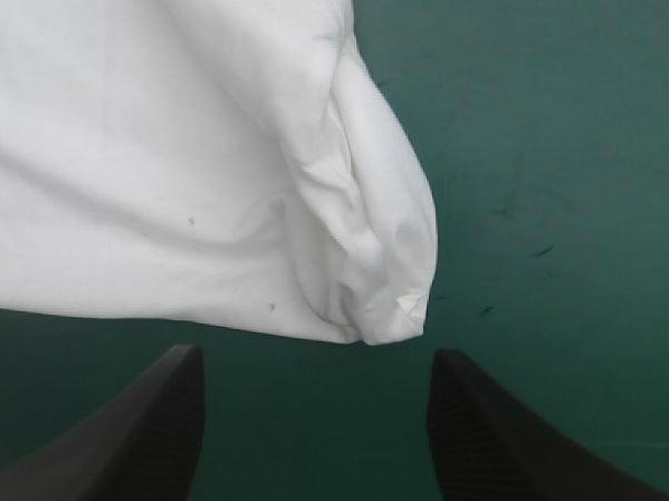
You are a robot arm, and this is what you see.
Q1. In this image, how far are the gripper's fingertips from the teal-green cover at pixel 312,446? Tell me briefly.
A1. The fingertips are 0.133 metres from the teal-green cover at pixel 312,446.

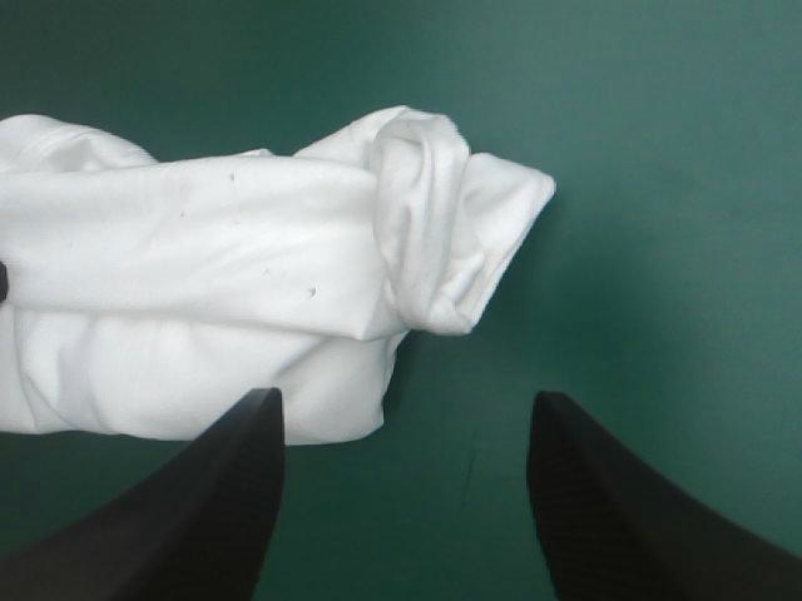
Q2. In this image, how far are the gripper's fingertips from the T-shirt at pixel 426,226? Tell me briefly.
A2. The fingertips are 0.061 metres from the T-shirt at pixel 426,226.

